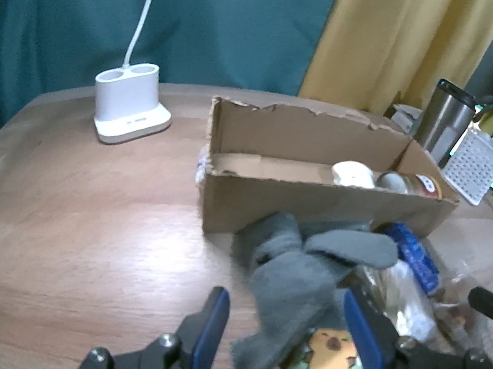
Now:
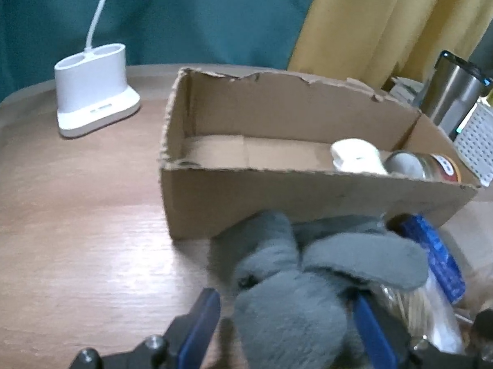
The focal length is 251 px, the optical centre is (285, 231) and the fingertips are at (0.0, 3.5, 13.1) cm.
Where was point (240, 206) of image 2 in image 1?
[261, 207]
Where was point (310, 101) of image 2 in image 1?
[316, 129]
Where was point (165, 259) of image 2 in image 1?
[197, 246]
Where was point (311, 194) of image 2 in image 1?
[314, 201]
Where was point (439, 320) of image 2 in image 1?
[411, 300]
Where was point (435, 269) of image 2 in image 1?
[413, 266]
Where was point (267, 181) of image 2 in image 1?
[282, 189]
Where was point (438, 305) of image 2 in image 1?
[412, 289]
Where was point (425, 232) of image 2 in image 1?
[404, 236]
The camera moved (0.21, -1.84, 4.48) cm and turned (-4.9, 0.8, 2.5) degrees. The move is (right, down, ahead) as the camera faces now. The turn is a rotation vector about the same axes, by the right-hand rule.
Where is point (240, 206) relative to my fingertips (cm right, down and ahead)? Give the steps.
In image 1: (261, 207)
Lens distortion: small
Without the rotation = (261, 207) rotated by (4.9, -0.8, -2.5) degrees = (256, 186)
Disparity in y = 186 - 206 = -20 px
Pixels from centre = 186 - 231 = -45 px
Depth = (focal length * move down - pixels from centre * move ahead) / disparity = (251 * (-1.84) - (-45) * 4.48) / (-20) = (-461.84 - (-201.6)) / (-20) = -260.24 / (-20) = 13.0 cm
Right of the camera = (x - centre x) * depth / focal length = (240 - 285) * 13.0 / 251 = -2.3 cm
Down from the camera = (y - centre y) * depth / focal length = (206 - 231) * 13.0 / 251 = -1.3 cm
From the fingertips = (right, down, depth) - fingertips = (-2.3, -1.3, 13.0) - (0.0, 3.5, 13.1) = (-2.3, -4.8, -0.1) cm
Between the fingers? no
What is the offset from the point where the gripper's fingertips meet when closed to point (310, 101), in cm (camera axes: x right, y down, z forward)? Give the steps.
In image 1: (316, 129)
Lens distortion: too large to triangulate
Estimated depth ~ 20.7 cm
Right of the camera ~ 2.4 cm
Down from the camera ~ -11.9 cm
From the fingertips = (right, down, depth) - fingertips = (2.4, -11.9, 20.7) - (0.0, 3.5, 13.1) = (2.4, -15.4, 7.6) cm
Between the fingers? no
